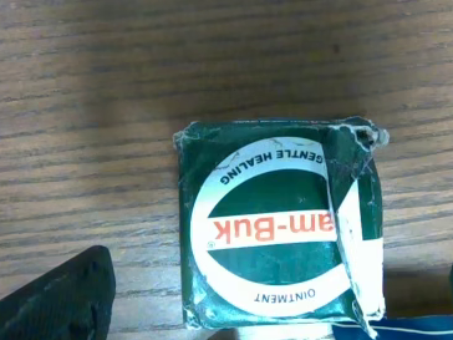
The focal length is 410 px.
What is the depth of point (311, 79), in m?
0.143
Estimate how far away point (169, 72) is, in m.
0.138
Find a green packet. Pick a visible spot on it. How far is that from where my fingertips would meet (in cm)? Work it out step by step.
Where the fingertips would meet: at (276, 271), depth ≈ 9.5 cm
Green packet: at (281, 197), depth ≈ 11.9 cm
Ahead = object depth - fingertip depth = 11.9 - 9.5 = 2.4 cm
Right of the fingertips ≈ 0.1 cm
Down from the fingertips ≈ -1.3 cm
Total distance = √(ahead² + right² + down²) = √(2.4² + 0.1² + (-1.3)²) = 2.7 cm
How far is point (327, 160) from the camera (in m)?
0.119
